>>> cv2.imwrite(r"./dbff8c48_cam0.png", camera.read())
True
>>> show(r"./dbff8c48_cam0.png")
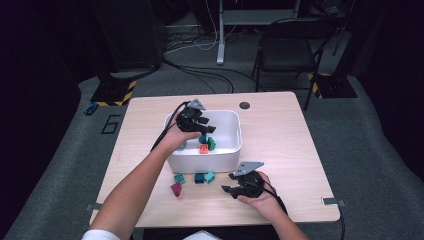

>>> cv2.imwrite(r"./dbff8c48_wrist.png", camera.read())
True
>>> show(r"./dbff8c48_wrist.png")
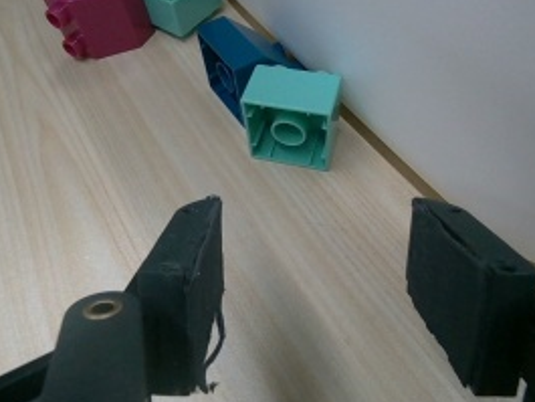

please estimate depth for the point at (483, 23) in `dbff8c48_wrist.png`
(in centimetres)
I'd say 9.6 centimeters.
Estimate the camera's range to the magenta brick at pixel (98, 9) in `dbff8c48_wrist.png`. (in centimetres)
19.8 centimeters from the camera.
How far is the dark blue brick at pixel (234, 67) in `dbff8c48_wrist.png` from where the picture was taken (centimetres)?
Around 15.9 centimeters.
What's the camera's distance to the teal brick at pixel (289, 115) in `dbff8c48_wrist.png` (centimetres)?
The camera is 15.4 centimeters from the teal brick at pixel (289, 115) in `dbff8c48_wrist.png`.
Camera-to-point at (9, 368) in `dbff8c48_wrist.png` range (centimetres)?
About 13.9 centimeters from the camera.
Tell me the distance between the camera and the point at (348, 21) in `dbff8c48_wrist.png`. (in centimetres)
It's roughly 14.0 centimeters from the lens.
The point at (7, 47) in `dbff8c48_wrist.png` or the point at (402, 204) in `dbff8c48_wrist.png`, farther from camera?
It would be the point at (7, 47) in `dbff8c48_wrist.png`.
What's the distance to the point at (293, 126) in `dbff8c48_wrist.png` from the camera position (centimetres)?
16.3 centimeters.
